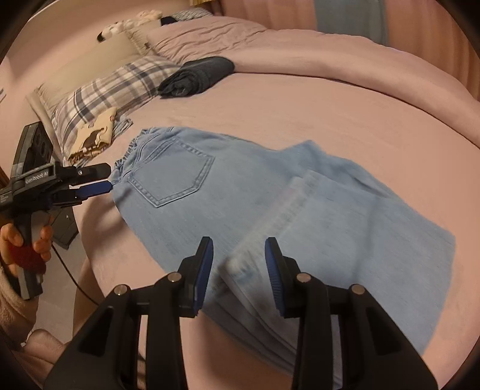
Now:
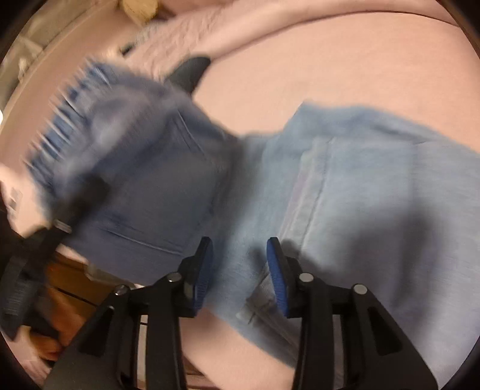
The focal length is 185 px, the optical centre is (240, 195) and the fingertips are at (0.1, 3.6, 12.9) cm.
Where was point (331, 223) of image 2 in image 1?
[304, 229]
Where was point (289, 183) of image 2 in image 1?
[275, 190]
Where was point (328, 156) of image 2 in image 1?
[315, 185]
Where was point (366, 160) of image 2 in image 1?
[341, 196]
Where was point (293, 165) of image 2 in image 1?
[281, 178]
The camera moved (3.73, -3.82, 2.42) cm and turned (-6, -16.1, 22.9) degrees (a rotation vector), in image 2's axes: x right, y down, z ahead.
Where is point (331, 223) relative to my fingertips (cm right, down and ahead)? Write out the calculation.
In image 1: (304, 229)
Lens distortion: small
With the camera's turn undone = (304, 229) rotated by (6, 16.1, -22.9) degrees = (374, 170)
Shift in y = 170 − 223 = -53 px
Pixels from centre = 170 − 195 = -25 px
Depth = (focal length × move down − pixels from centre × move ahead) ÷ shift = (185 × (-3.82) − (-25) × 2.42) ÷ (-53) = (-706.7 − (-60.5)) ÷ (-53) = -646.2 ÷ (-53) = 12.2 cm
Right of the camera ≈ 6.5 cm
Down from the camera ≈ 2.1 cm
Offset = (right, down, depth) − fingertips = (6.5, 2.1, 12.2) − (0.1, 3.6, 12.9) = (6.4, -1.5, -0.7) cm
Between the fingers? no
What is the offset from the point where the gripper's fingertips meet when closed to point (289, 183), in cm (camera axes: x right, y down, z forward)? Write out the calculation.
In image 1: (275, 190)
Lens distortion: small
With the camera's turn undone = (275, 190) rotated by (6, 16.1, -22.9) degrees = (323, 144)
Shift in y = 144 − 183 = -39 px
Pixels from centre = 144 − 195 = -51 px
Depth = (focal length × move down − pixels from centre × move ahead) ÷ shift = (185 × (-3.82) − (-51) × 2.42) ÷ (-39) = (-706.7 − (-123.42)) ÷ (-39) = -583.28 ÷ (-39) = 15.0 cm
Right of the camera = (x − centre x) × depth ÷ focal length = (289 − 240) × 15.0 ÷ 185 = 4.0 cm
Down from the camera = (y − centre y) × depth ÷ focal length = (183 − 195) × 15.0 ÷ 185 = -1.0 cm
Offset = (right, down, depth) − fingertips = (4.0, -1.0, 15.0) − (0.1, 3.6, 12.9) = (3.9, -4.6, 2.1) cm
Between the fingers? no
